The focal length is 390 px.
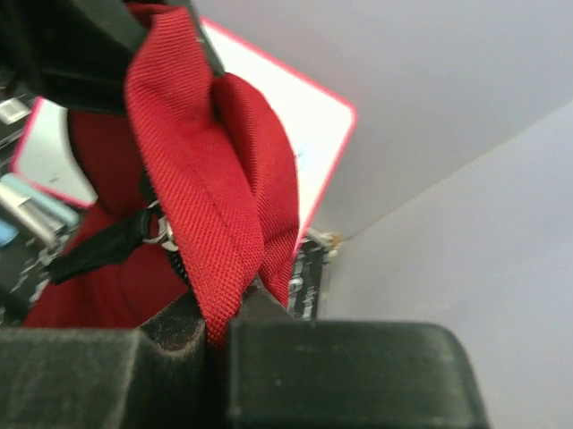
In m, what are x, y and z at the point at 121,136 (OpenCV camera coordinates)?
(-0.084, -0.040, 0.190)

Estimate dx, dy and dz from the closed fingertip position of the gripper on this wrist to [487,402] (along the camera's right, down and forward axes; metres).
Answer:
(0.234, 0.181, 0.280)

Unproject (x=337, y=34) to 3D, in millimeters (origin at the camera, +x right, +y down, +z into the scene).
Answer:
(72, -259, 566)

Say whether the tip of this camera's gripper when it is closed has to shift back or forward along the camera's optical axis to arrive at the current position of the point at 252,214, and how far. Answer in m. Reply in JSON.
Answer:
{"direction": "back", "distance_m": 0.029}

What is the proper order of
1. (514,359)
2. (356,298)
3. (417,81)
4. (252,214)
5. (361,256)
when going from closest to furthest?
(252,214) < (514,359) < (417,81) < (356,298) < (361,256)

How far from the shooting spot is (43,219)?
458mm

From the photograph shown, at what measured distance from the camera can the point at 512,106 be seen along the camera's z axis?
598 mm

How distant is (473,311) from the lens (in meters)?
0.51

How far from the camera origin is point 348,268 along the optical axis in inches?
30.83

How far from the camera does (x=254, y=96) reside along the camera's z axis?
148 mm

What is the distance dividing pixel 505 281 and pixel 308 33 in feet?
1.39

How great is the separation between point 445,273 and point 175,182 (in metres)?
0.55

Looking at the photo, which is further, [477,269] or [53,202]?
[477,269]

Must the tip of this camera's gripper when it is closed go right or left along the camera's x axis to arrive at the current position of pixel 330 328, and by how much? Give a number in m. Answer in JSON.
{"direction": "right", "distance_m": 0.026}

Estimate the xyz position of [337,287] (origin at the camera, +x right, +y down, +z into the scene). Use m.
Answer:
(0.099, 0.144, 0.774)

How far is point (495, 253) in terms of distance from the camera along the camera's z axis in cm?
52.7

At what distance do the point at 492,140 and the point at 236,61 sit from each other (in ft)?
1.37

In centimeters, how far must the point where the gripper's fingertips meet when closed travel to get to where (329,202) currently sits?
66.1

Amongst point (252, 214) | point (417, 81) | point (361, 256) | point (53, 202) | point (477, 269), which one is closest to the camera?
point (252, 214)

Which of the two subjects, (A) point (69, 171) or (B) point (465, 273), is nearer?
(A) point (69, 171)

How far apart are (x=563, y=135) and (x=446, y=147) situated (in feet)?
0.52

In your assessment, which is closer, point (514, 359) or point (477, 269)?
point (514, 359)

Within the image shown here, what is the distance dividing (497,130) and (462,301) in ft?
0.92

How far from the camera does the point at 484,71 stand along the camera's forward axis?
57.4 centimetres

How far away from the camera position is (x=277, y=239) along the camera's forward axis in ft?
0.46

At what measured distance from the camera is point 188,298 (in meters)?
0.10

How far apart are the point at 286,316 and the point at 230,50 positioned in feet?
1.72
